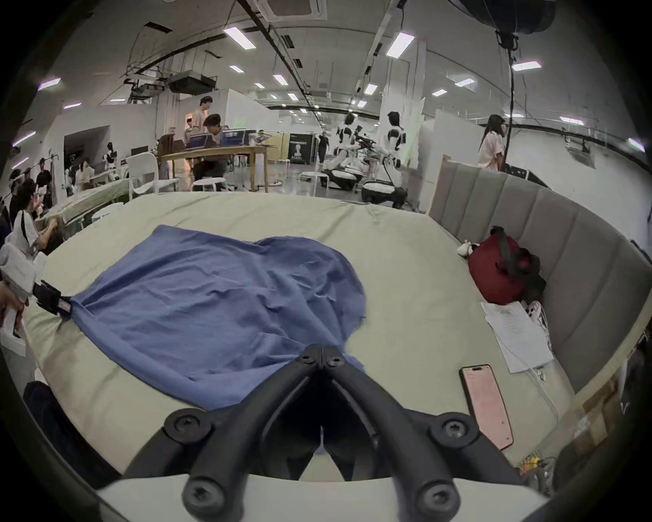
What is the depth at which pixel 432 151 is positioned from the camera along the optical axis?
2355mm

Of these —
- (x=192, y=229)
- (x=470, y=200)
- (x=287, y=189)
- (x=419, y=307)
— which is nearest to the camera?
(x=419, y=307)

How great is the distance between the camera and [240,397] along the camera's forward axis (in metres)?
0.17

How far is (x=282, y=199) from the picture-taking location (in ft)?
2.93

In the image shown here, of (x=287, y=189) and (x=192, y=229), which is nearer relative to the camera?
(x=192, y=229)

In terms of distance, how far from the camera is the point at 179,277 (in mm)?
337

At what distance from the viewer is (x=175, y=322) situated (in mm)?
241

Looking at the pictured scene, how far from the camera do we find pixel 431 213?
3.220ft

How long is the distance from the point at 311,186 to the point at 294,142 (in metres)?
3.96

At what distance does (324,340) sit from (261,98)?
28.993 ft

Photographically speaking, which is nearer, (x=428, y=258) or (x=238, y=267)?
(x=238, y=267)

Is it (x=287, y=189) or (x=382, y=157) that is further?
(x=287, y=189)

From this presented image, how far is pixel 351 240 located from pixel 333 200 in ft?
1.56

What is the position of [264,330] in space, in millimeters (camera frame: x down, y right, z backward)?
(104, -93, -272)

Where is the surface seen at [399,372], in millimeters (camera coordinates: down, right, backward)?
(164, 108, -241)

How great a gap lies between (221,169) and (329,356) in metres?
2.88

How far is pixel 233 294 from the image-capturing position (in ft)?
1.03

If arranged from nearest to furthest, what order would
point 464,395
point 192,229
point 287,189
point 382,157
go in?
point 464,395 < point 192,229 < point 382,157 < point 287,189

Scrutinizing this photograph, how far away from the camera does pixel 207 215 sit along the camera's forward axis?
2.104 feet

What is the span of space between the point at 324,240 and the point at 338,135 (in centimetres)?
351.8

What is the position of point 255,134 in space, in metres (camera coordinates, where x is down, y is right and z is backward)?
(-1.302, -0.728, -1.625)

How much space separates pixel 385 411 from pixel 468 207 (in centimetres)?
89.5

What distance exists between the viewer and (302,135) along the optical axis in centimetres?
619.5
